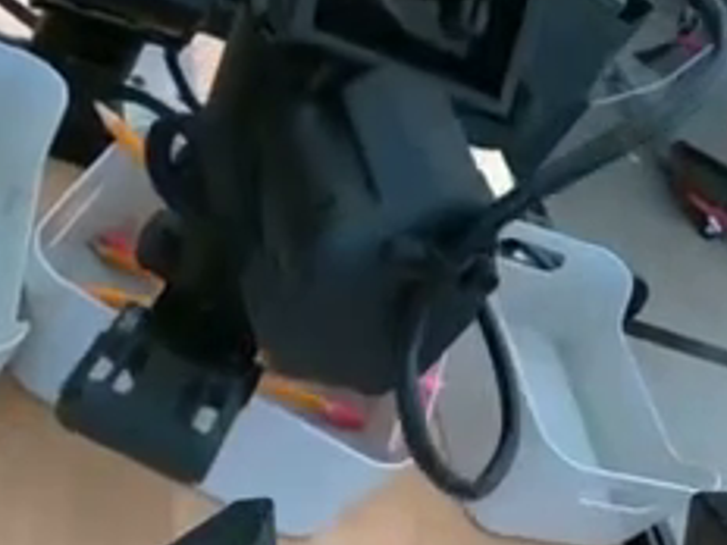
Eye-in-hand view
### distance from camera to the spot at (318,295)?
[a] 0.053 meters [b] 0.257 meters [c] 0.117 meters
b

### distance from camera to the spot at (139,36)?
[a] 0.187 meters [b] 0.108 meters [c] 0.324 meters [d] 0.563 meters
d

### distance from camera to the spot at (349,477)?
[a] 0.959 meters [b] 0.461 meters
b

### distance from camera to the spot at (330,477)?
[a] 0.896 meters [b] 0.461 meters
b

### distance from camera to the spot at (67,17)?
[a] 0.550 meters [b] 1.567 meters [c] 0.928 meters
a

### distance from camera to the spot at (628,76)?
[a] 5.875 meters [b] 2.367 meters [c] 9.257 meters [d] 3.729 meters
d

